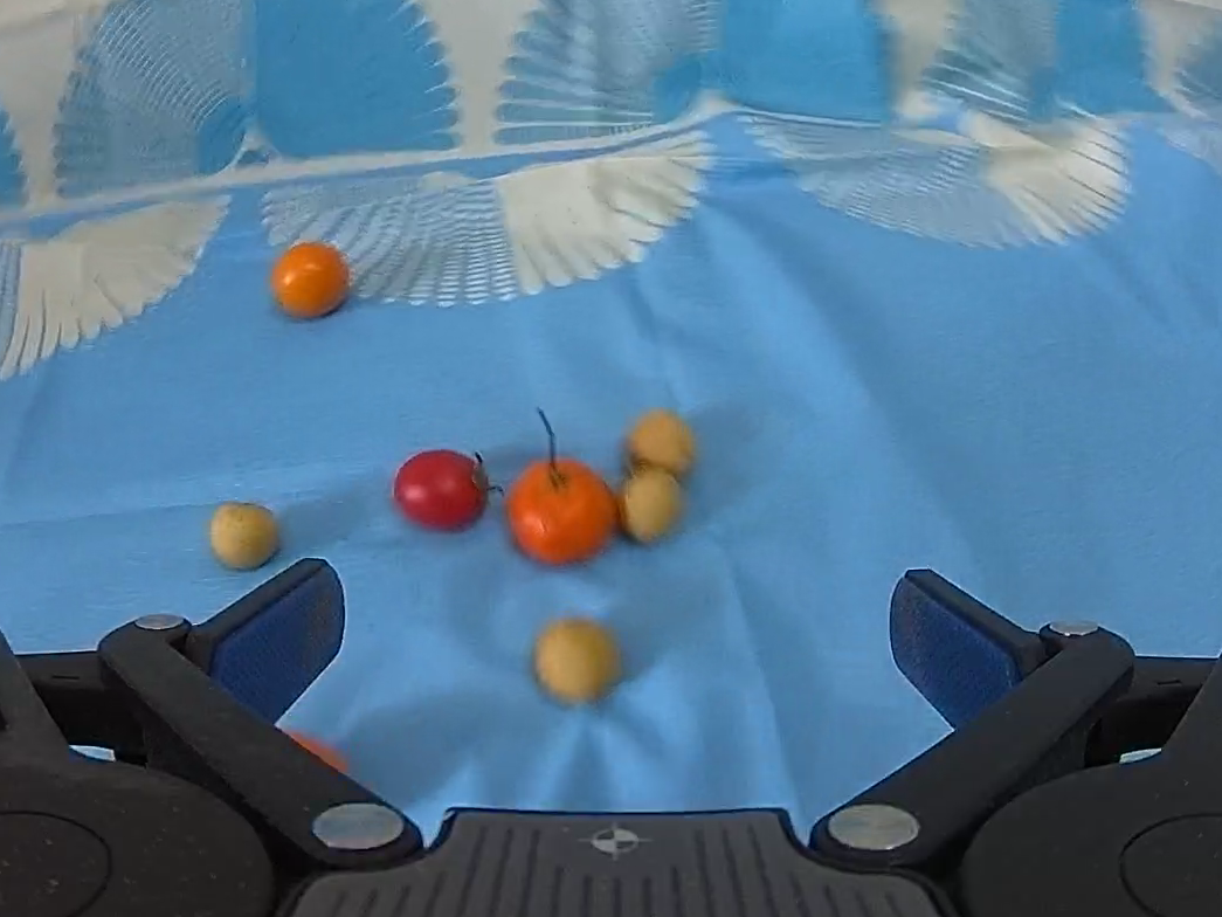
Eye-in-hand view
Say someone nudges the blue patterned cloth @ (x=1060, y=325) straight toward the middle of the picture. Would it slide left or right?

left

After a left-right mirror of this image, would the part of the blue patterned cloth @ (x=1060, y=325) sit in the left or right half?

left

